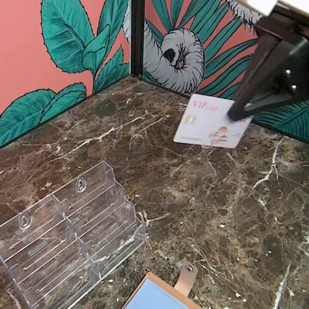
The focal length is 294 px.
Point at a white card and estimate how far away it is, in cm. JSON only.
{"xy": [207, 128], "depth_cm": 32.2}
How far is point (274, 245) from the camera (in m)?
0.470
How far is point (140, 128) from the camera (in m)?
0.709
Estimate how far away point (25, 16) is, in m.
0.634
